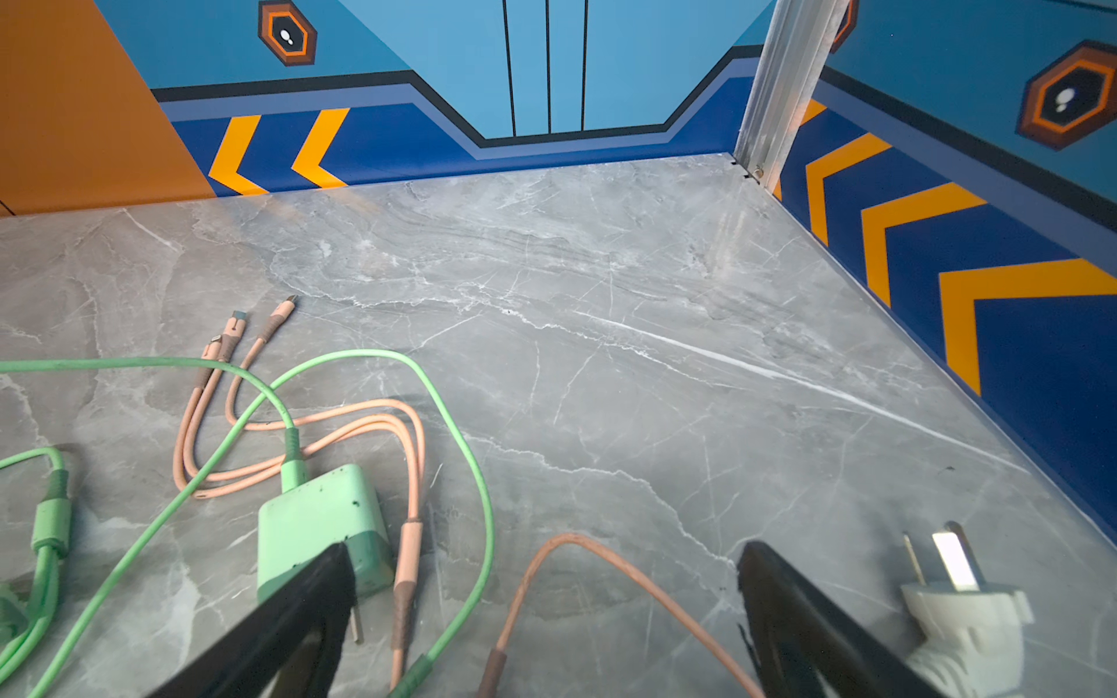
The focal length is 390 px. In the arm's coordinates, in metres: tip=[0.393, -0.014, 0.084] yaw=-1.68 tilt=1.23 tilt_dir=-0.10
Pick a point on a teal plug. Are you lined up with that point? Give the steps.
Teal plug: pixel (327, 510)
Going straight down, the gripper lands at: (547, 626)
Gap right in the image ≈ -0.087 m
Gap up in the image ≈ 0.034 m
Image right, in the arm's axes = (cos(yaw), sin(yaw)) = (cos(-1.68), sin(-1.68)) = (-0.109, -0.994)
Image up, in the arm's axes = (-sin(yaw), cos(yaw)) = (0.994, -0.109)
Move = gap right × image right + gap up × image up = -0.087 × (-0.109, -0.994) + 0.034 × (0.994, -0.109) = (0.043, 0.083) m
Target = tip + move = (0.393, -0.014) + (0.043, 0.083) = (0.436, 0.069) m
Length of the move = √(0.043² + 0.083²) = 0.093 m
Lined up (within 0.02 m)? 0.093 ≥ 0.02, so no
